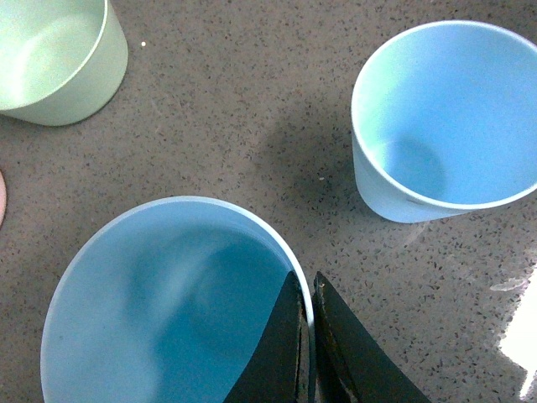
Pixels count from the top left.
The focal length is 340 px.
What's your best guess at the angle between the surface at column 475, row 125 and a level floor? ~90 deg
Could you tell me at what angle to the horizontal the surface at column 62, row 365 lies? ~89 deg
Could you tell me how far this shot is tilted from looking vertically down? ~17 deg
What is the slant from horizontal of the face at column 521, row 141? ~80 deg
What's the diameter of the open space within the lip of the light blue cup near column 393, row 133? ~3 in
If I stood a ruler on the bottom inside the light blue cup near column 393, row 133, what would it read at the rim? ~4 in
